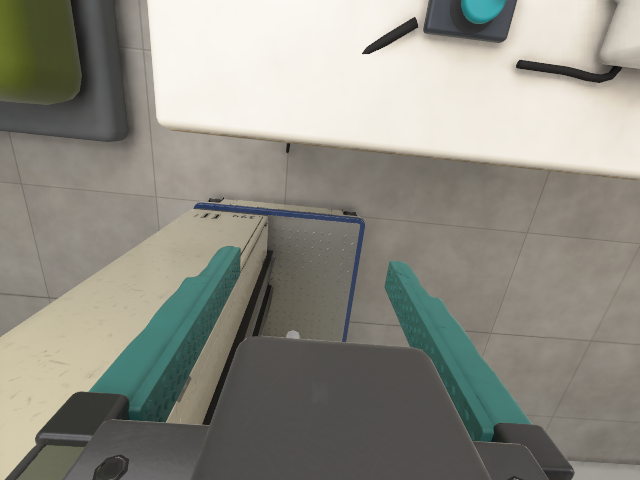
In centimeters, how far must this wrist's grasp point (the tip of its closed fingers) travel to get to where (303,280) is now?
98.0

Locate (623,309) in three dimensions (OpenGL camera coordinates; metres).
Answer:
(1.390, -0.318, -1.391)

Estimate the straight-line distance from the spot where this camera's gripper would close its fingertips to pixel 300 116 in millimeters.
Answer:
293

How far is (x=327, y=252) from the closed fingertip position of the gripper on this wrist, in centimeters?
93.1

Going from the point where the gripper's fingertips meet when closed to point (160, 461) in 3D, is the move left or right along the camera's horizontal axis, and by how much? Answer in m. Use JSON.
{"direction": "left", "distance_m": 0.023}

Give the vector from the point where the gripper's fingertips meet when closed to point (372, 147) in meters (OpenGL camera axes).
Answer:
(0.075, 0.143, -0.251)

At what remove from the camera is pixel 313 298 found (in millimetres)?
1165

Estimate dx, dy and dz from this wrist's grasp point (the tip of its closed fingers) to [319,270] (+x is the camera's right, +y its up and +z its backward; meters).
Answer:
(0.001, -0.098, -0.955)

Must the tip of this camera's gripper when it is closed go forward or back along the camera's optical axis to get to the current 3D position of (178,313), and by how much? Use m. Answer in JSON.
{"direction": "back", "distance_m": 0.066}

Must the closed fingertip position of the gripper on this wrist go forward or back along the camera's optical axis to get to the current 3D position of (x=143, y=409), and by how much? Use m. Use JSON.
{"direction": "back", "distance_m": 0.097}

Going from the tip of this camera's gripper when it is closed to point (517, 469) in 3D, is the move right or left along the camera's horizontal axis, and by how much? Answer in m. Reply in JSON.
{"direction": "right", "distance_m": 0.038}

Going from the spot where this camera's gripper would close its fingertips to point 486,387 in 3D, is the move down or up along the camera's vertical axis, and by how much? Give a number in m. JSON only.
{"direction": "down", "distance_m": 0.026}

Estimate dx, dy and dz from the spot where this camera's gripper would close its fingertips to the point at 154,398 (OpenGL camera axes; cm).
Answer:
(-3.8, -2.4, 9.2)

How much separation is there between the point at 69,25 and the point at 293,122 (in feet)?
2.818

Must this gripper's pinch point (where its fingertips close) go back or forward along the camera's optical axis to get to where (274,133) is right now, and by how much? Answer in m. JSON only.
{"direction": "forward", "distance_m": 0.240}

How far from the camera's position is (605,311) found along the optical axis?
1393 mm

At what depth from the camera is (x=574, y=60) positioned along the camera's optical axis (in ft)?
1.250

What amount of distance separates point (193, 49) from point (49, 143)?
111.5 centimetres

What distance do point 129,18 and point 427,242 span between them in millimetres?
1313

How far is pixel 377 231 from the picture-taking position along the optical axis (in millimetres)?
1242
